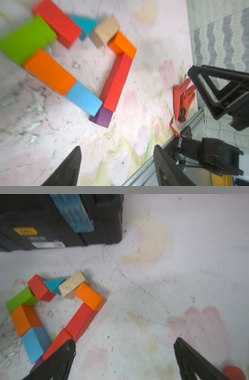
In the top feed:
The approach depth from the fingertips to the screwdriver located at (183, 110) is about 269 millimetres.
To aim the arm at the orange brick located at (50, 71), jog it 93 millimetres to the left and 42 millimetres up.
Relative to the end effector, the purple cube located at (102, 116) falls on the left.
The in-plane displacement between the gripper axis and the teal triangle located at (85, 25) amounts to 55 millimetres to the left and 97 millimetres up.
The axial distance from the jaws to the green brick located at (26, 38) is 88 millimetres.
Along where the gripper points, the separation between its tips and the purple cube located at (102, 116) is 95 millimetres.
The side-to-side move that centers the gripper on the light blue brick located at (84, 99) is 55 millimetres to the left.
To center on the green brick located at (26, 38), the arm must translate left.
